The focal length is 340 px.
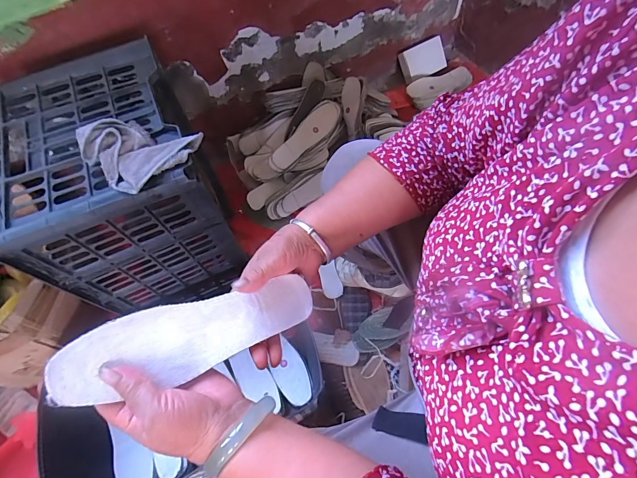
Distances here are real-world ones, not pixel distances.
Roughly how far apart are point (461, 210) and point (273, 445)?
249 millimetres

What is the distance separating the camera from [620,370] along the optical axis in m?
0.154

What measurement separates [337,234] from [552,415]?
0.250m

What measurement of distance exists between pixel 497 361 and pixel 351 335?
0.570 m

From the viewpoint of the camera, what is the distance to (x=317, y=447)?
0.895 feet

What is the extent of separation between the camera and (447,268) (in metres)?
0.257

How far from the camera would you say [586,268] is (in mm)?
191

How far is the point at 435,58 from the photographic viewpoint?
45.17 inches

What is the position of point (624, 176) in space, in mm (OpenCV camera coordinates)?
(150, -31, 167)

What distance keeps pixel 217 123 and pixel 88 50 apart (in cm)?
34.4

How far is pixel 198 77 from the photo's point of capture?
844 mm

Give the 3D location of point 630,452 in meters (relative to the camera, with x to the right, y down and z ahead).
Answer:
(0.135, 0.092, 0.147)

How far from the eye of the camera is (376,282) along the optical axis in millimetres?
765

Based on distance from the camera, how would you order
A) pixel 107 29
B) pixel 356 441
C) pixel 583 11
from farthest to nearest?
pixel 107 29 > pixel 356 441 > pixel 583 11

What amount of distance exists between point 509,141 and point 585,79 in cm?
7.3

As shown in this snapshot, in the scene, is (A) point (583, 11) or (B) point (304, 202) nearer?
(A) point (583, 11)

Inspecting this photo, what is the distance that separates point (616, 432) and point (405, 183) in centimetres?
27.1

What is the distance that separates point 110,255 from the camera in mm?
544

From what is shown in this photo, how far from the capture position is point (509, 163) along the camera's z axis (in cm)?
26.4

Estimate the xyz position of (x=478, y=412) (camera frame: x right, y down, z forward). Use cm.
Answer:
(10.4, 11.2, 22.1)

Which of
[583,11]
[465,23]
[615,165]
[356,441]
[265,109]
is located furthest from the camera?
[465,23]

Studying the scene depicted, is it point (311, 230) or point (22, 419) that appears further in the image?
point (22, 419)

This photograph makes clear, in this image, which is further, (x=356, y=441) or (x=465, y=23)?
(x=465, y=23)
